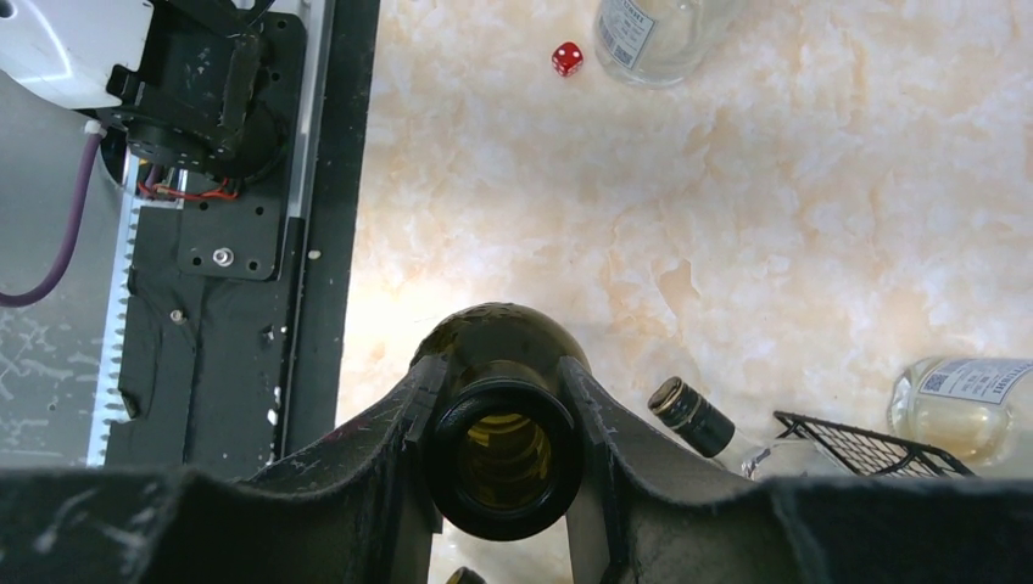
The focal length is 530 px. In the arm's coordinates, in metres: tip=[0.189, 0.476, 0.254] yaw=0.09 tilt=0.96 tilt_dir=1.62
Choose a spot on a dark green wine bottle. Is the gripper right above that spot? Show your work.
Dark green wine bottle: pixel (503, 461)
Spot straight below the gripper: (502, 368)
Error right in the image ≈ -0.002 m
Error up in the image ≈ -0.017 m
Image right, in the arm's axes = (cos(yaw), sin(yaw)) = (cos(0.09), sin(0.09)) = (0.996, 0.090)
Image up, in the arm's axes = (-sin(yaw), cos(yaw)) = (-0.090, 0.996)
Move = error right × image right + error up × image up = -0.002 × (0.996, 0.090) + (-0.017) × (-0.090, 0.996) = (0.000, -0.017) m
Goal = tip + move = (0.189, 0.476) + (0.000, -0.017) = (0.189, 0.459) m
Distance to move = √(0.000² + (-0.017)²) = 0.017 m
Lined up (within 0.02 m)? 0.017 < 0.02, so yes
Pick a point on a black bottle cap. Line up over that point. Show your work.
Black bottle cap: pixel (679, 406)
Spot straight below the gripper: (502, 368)
Error right in the image ≈ 0.116 m
Error up in the image ≈ -0.031 m
Image right, in the arm's axes = (cos(yaw), sin(yaw)) = (cos(0.09), sin(0.09)) = (0.996, 0.090)
Image up, in the arm's axes = (-sin(yaw), cos(yaw)) = (-0.090, 0.996)
Move = error right × image right + error up × image up = 0.116 × (0.996, 0.090) + (-0.031) × (-0.090, 0.996) = (0.118, -0.020) m
Goal = tip + move = (0.189, 0.476) + (0.118, -0.020) = (0.307, 0.456) m
Distance to move = √(0.118² + (-0.020)²) = 0.120 m
Lined up to begin with (within 0.02 m)? 0.120 ≥ 0.02, so no
